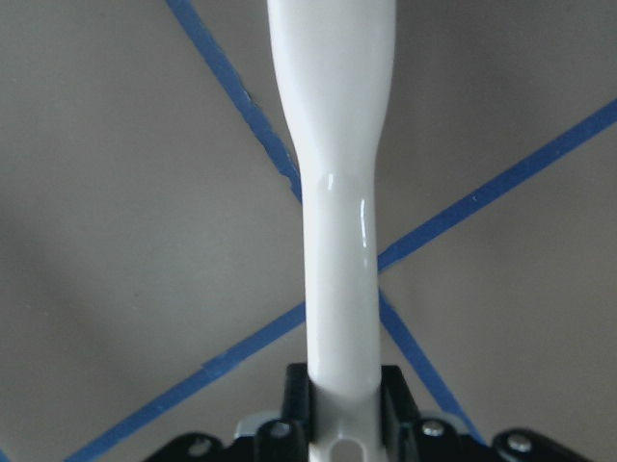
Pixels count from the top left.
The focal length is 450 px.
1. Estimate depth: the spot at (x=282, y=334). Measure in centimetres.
Somewhere near 24.3 cm.
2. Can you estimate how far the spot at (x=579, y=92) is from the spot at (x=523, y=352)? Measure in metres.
My estimate is 0.138 m.
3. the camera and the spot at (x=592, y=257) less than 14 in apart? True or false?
True.
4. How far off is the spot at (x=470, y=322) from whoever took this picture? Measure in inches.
The camera is 9.5 in from the spot at (x=470, y=322).
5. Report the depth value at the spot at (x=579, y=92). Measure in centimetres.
It's 22.0 cm away.
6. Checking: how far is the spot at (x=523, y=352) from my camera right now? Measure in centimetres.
Around 24.2 cm.
